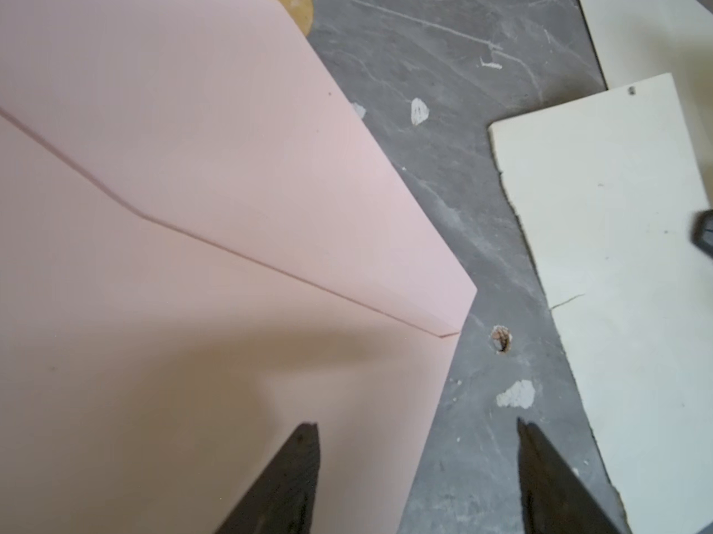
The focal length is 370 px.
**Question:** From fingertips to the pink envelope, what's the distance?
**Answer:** 8.2 cm

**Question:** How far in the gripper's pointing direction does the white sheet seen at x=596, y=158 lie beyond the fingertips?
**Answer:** 11.8 cm

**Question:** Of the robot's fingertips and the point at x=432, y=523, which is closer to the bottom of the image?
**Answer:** the point at x=432, y=523

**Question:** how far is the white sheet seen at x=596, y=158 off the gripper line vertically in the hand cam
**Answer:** 3.6 cm up

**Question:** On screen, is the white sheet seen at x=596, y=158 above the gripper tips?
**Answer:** yes

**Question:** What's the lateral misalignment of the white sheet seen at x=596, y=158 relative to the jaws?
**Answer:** 9.1 cm to the right

